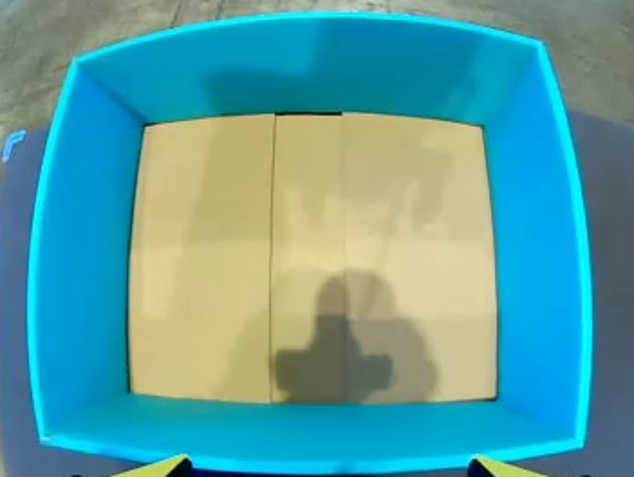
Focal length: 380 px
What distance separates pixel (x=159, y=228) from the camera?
35.4cm.

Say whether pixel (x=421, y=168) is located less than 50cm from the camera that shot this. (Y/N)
Y.

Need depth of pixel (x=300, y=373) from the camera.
32.3cm.

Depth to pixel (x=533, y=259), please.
26.4cm.

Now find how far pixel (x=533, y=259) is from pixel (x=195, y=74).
31.7cm.

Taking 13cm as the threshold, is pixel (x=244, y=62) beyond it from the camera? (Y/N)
Y.

